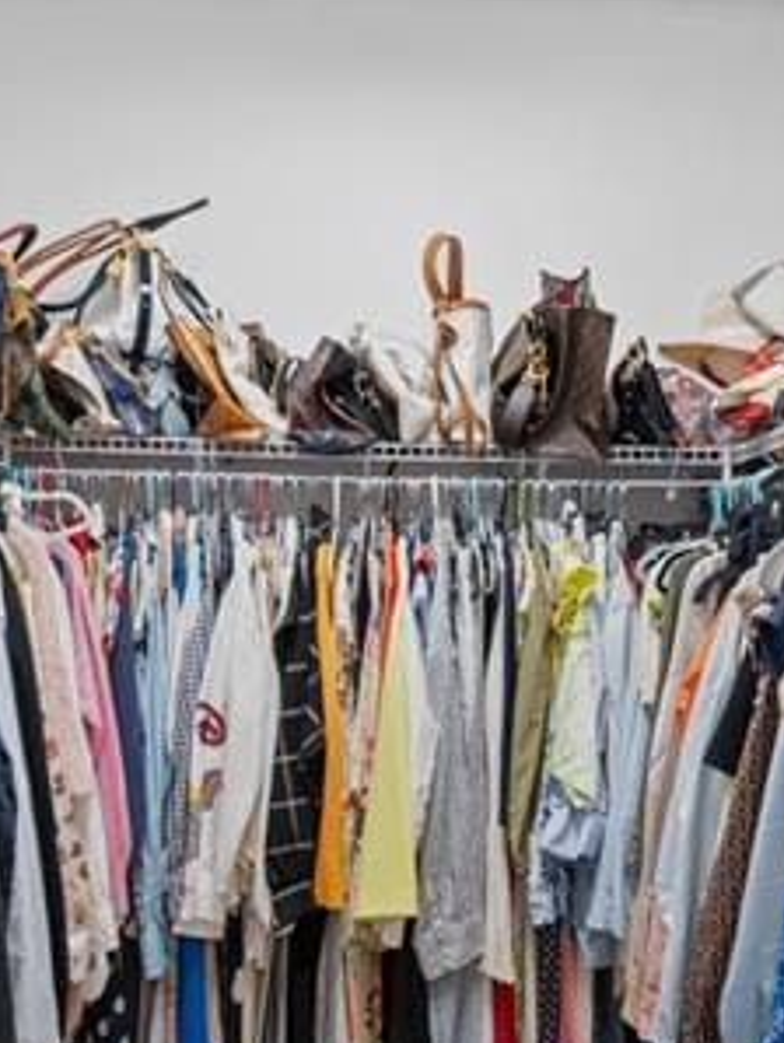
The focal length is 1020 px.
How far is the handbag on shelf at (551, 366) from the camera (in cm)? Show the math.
Endpoints: (550, 275), (541, 454)
Real size ≈ 33.6 cm
Size in pixels = √((550 − 541)² + (454 − 275)²) = 179 px
Depth = focal length × real size / size in pixels = 1020 × 33.6 / 179 = 191.5 cm
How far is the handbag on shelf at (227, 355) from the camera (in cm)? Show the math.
Endpoints: (167, 261), (253, 445)
Real size ≈ 38.2 cm
Size in pixels = √((253 − 167)² + (445 − 261)²) = 203 px
Depth = focal length × real size / size in pixels = 1020 × 38.2 / 203 = 191.9 cm
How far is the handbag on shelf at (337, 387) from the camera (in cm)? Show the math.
Endpoints: (287, 400), (399, 400)
Real size ≈ 21.5 cm
Size in pixels = 399 − 287 = 112 px
Depth = focal length × real size / size in pixels = 1020 × 21.5 / 112 = 195.8 cm
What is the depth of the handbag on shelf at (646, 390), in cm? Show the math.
Endpoints: (643, 340), (642, 450)
Real size ≈ 21.6 cm
Size in pixels = √((643 − 642)² + (450 − 340)²) = 110 px
Depth = focal length × real size / size in pixels = 1020 × 21.6 / 110 = 200.3 cm
